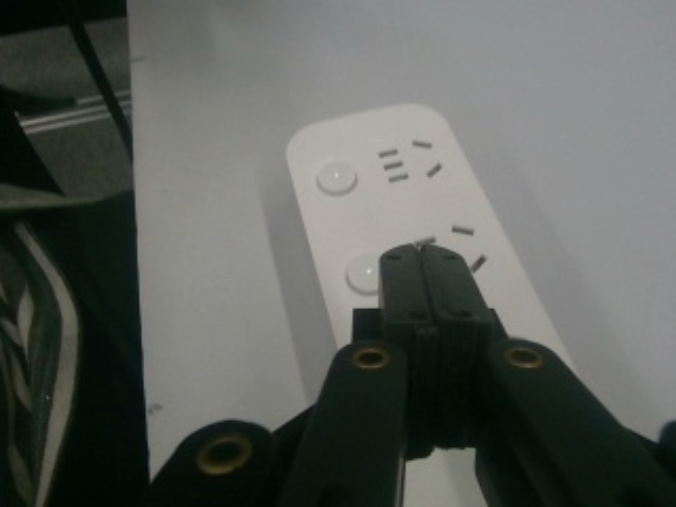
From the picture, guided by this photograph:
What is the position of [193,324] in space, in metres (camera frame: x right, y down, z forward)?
(-0.057, 0.028, 0.186)

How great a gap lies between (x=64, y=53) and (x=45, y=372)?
54.67 inches

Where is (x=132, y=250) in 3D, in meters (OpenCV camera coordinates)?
(-0.137, -0.002, 0.315)

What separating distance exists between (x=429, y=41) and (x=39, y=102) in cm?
128.7

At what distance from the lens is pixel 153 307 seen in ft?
0.627

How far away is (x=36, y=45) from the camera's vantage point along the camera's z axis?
134.5 centimetres

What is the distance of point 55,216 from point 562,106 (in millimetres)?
329

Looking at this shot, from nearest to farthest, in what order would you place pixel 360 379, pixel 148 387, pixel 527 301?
pixel 360 379 < pixel 527 301 < pixel 148 387

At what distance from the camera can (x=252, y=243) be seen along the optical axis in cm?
20.3

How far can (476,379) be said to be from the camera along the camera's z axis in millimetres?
71

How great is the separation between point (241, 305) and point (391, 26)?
0.625 ft

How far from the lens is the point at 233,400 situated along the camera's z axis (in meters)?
0.170

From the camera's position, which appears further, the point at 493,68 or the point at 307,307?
the point at 493,68

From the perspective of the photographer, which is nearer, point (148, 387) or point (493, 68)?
point (148, 387)

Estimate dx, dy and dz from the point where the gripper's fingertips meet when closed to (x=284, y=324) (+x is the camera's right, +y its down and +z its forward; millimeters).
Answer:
(-37, 21, 72)

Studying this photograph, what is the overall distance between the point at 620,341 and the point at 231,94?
220 millimetres

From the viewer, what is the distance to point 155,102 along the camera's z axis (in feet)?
0.823

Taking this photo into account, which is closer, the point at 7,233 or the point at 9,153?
the point at 7,233

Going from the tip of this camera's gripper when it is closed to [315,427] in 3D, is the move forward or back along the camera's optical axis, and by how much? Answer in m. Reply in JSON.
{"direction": "back", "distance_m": 0.056}

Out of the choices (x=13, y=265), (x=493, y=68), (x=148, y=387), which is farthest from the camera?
(x=13, y=265)

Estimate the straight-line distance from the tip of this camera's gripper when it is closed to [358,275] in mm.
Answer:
44

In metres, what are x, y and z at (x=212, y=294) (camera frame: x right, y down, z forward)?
(-0.051, 0.017, 0.192)

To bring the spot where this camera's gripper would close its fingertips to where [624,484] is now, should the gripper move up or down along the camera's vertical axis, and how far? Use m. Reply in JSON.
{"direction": "down", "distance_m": 0.017}

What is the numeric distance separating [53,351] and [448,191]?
21.8cm

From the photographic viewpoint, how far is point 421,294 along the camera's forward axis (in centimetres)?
8.2

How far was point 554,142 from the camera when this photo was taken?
0.721 feet

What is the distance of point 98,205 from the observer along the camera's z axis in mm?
340
